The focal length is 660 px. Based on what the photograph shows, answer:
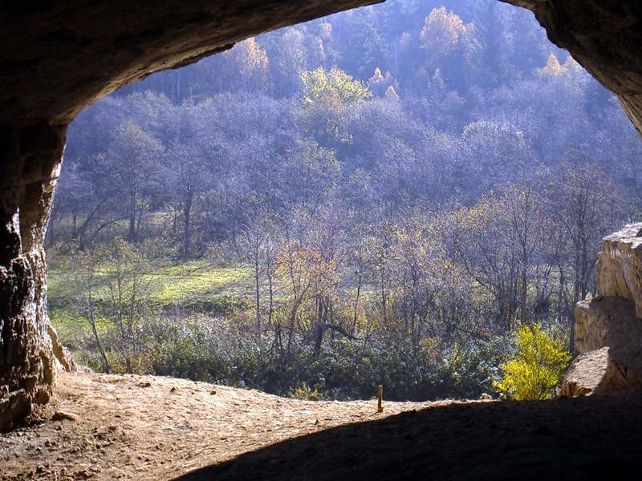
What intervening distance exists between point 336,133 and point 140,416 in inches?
1643

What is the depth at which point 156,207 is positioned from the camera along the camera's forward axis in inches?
1599

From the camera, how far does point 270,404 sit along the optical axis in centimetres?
789

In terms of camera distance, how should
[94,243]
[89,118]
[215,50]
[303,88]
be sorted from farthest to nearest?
[303,88] → [89,118] → [94,243] → [215,50]

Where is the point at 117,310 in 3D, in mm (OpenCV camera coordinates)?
(-7709, 2661, 24906)

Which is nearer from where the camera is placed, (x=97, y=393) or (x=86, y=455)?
(x=86, y=455)

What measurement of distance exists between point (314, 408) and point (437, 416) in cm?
223

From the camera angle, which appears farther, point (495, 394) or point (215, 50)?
point (495, 394)

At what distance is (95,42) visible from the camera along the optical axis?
17.2 ft

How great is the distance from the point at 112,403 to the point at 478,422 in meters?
3.98

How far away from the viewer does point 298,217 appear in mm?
31328

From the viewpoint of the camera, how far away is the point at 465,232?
29406mm

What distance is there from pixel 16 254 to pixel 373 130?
4328cm

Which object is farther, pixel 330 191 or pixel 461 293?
pixel 330 191

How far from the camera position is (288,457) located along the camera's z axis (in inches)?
203

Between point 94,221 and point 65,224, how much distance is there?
63.4 inches

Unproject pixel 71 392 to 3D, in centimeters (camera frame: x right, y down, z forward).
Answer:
(-271, 165, 714)

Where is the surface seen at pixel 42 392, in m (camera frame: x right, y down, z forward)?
(-2.82, 1.54, 6.64)

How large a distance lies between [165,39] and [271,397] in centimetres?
466

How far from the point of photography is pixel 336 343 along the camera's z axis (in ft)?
75.9

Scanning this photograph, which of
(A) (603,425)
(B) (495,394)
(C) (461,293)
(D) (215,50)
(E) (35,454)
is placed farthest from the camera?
(C) (461,293)

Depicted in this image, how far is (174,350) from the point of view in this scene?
22.2 m

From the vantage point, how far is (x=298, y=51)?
61531 mm
